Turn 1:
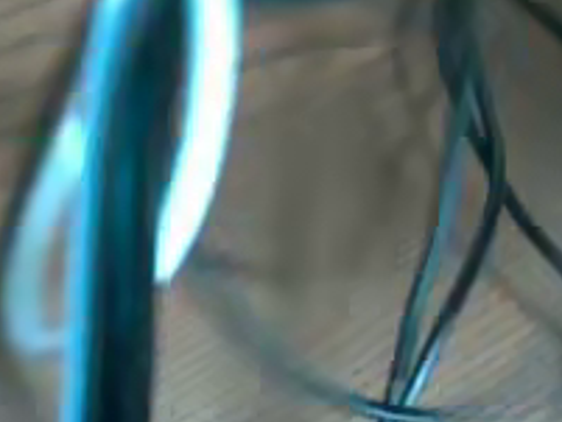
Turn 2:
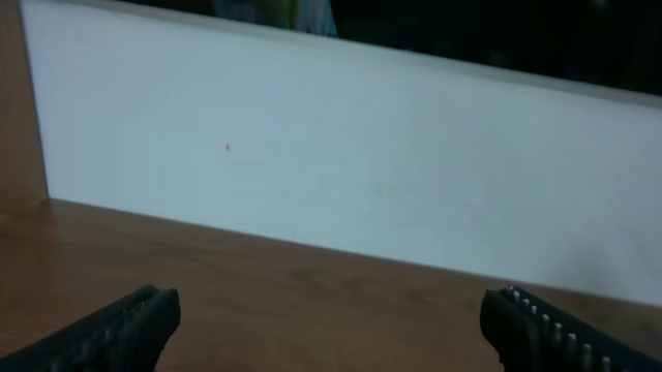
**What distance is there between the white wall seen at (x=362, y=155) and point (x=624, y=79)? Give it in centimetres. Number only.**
45.9

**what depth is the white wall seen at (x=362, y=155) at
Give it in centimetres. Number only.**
59.7

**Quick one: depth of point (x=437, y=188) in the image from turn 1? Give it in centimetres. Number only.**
34.4

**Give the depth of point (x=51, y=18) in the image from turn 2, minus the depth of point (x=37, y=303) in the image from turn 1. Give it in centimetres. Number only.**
26.7

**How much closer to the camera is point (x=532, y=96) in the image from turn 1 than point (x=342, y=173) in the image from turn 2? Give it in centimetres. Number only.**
24.0

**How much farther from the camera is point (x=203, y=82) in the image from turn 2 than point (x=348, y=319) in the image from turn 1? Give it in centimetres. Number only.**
25.1

